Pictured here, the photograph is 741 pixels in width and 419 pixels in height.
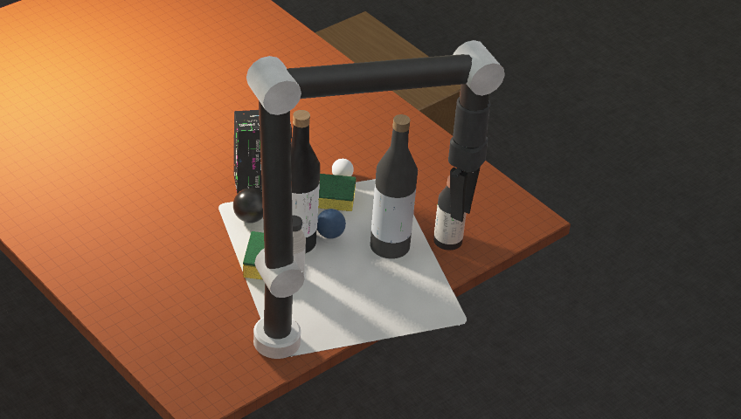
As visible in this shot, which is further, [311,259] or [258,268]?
[311,259]

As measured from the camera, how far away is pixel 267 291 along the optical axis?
2.806m

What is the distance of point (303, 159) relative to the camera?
116.37 inches

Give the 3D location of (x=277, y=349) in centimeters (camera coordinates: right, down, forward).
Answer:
(-16.1, 24.3, 286.0)

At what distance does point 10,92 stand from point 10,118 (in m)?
0.089

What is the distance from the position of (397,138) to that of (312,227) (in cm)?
25.4

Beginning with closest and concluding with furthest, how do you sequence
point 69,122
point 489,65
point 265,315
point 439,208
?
point 489,65 → point 265,315 → point 439,208 → point 69,122

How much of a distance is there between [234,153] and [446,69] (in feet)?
2.265

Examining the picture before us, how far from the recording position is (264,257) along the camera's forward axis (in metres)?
2.783

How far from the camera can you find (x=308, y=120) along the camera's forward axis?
9.572ft

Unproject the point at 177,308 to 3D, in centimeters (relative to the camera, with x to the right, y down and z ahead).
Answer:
(-34.6, 17.8, 296.0)

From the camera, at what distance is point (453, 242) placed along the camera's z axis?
3111 mm

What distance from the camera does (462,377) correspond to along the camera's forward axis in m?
4.163

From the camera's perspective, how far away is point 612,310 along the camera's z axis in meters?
4.384

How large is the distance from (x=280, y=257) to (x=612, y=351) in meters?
1.738

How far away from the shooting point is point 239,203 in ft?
10.190

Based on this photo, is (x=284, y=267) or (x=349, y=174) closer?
(x=284, y=267)
